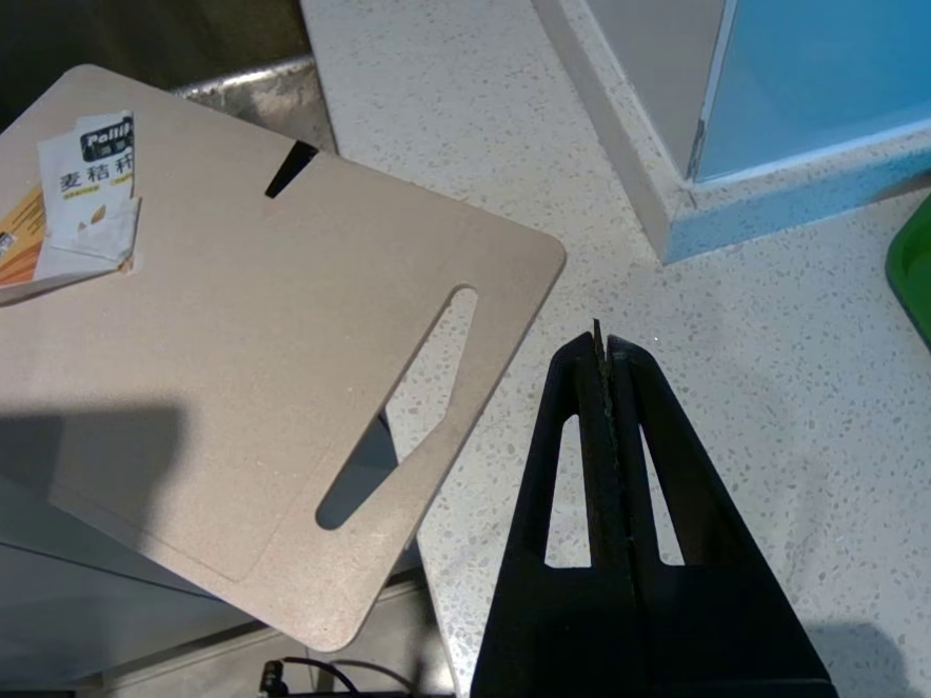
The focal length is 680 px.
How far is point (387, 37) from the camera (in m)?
0.465
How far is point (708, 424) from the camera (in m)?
0.337
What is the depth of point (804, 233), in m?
0.385
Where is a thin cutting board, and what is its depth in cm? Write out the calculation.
Location: (170, 393)
Endpoints: (74, 515), (285, 138)
Apparent span = sqrt((285 - 74)^2 + (515 - 138)^2) = 432 px
Actual span: about 24.8 cm
Depth = focal length * actual span / apparent span = 680 * 24.8 / 432 = 39.0 cm
